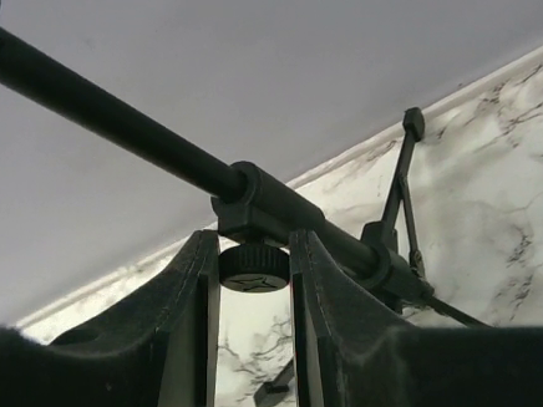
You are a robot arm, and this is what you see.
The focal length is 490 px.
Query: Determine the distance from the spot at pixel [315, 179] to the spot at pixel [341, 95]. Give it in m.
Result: 0.066
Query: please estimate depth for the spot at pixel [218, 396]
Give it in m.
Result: 0.320
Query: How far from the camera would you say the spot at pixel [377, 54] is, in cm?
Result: 27.1
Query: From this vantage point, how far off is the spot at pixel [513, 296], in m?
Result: 0.235
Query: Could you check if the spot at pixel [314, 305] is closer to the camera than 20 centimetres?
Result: Yep
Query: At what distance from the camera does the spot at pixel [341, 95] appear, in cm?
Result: 29.4
